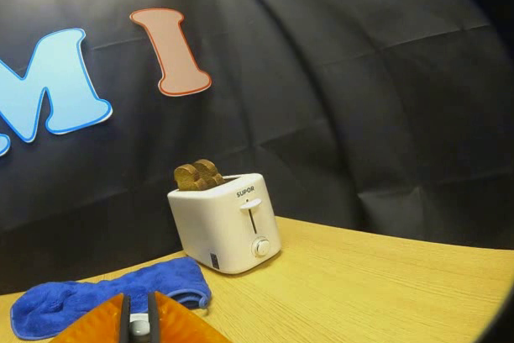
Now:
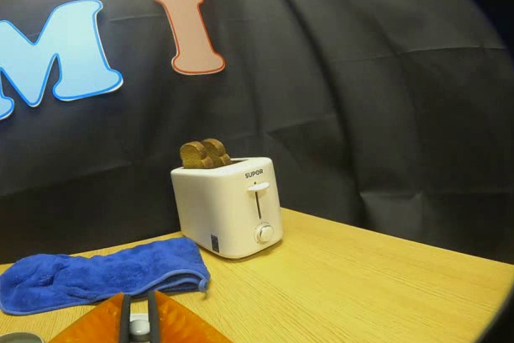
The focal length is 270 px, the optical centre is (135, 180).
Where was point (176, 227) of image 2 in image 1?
[178, 247]
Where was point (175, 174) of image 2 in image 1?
[172, 197]
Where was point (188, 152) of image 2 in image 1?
[181, 175]
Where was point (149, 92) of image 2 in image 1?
[139, 117]
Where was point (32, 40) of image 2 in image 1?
[20, 75]
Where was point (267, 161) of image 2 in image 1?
[258, 177]
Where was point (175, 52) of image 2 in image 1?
[161, 74]
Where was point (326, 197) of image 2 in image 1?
[324, 202]
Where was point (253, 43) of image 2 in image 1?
[236, 56]
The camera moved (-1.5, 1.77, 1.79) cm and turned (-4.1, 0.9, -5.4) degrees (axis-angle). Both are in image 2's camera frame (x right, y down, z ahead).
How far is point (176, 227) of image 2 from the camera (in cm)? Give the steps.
In image 1: (178, 247)
Lens distortion: too large to triangulate
Depth by eye ≈ 58.7 cm
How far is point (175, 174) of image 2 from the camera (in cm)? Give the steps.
In image 1: (172, 197)
Lens distortion: small
With the camera's turn undone = (172, 197) rotated by (4.1, -0.9, 5.4) degrees = (167, 181)
Shift in x = 167 - 175 = -8 px, too small to triangulate
Depth by eye ≈ 50.8 cm
